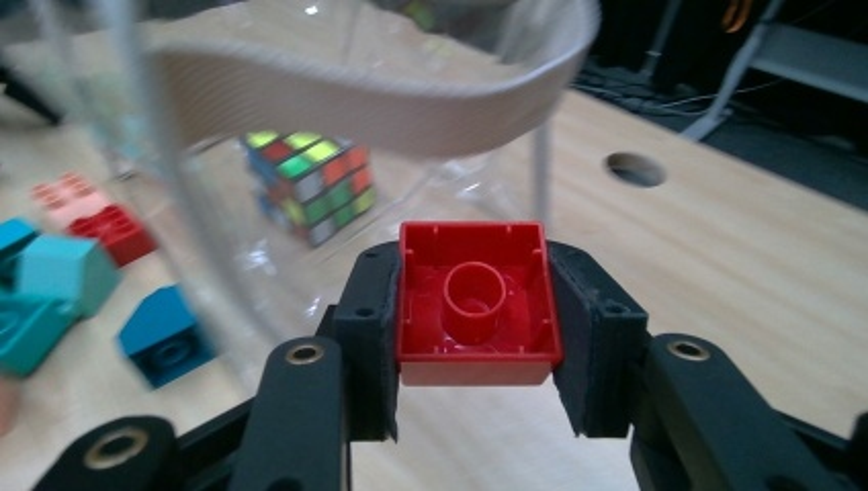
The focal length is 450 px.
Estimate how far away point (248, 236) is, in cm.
29.0
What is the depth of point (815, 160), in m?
1.655
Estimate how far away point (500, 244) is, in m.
0.113
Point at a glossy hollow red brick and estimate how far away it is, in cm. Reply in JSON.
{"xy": [457, 356], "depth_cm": 8.7}
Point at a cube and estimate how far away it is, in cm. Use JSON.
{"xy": [308, 168], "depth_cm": 25.0}
